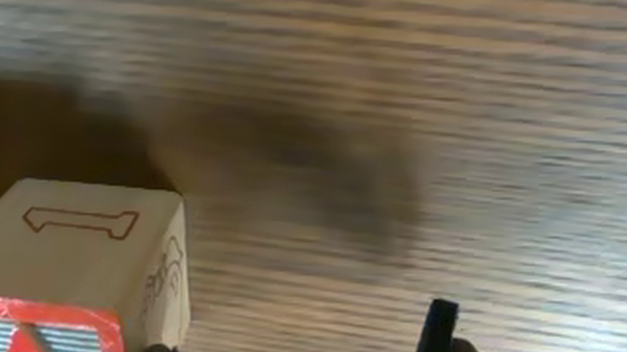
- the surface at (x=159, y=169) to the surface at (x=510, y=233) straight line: 58 millimeters.
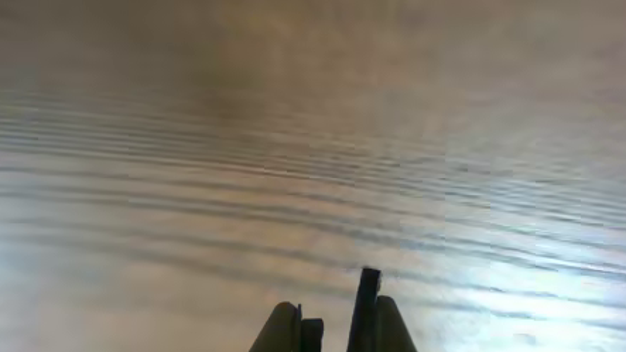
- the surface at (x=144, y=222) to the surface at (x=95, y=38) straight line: 56 millimeters.
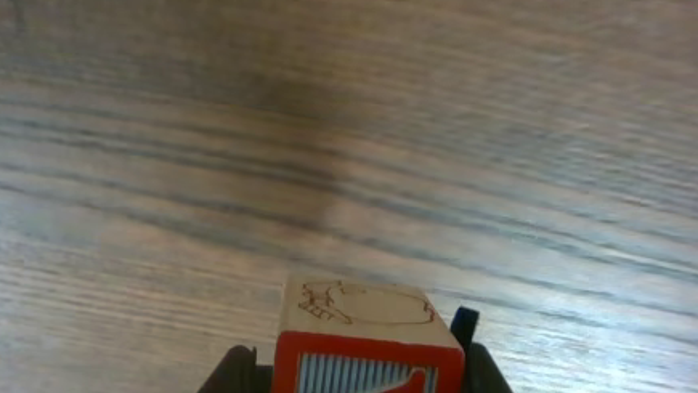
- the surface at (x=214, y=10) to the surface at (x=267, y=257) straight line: 63 millimeters.
